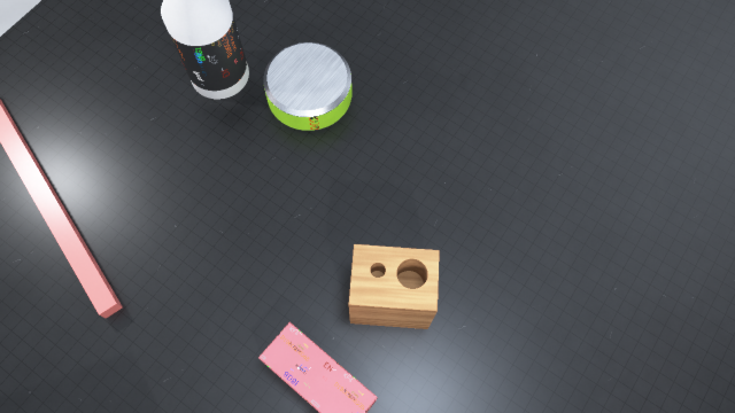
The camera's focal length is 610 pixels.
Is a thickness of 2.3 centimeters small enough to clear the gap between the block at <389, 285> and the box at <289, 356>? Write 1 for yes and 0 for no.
1
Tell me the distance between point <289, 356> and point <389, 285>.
10.2 centimeters
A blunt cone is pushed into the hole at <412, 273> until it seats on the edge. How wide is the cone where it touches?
2.4 centimeters
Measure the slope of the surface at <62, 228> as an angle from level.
0°
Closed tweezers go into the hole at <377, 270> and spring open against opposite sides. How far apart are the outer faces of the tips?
1.2 centimeters
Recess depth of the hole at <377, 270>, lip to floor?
2.3 centimeters
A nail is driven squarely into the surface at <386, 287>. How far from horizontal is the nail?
90°
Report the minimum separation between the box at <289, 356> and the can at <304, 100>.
19.3 centimeters
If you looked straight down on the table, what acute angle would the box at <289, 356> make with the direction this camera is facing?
52°
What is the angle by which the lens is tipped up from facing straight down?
22°
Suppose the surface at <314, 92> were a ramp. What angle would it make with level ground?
0°
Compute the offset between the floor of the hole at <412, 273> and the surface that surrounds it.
3.4 centimeters
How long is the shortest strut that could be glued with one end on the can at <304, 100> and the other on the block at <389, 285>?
14.6 centimeters
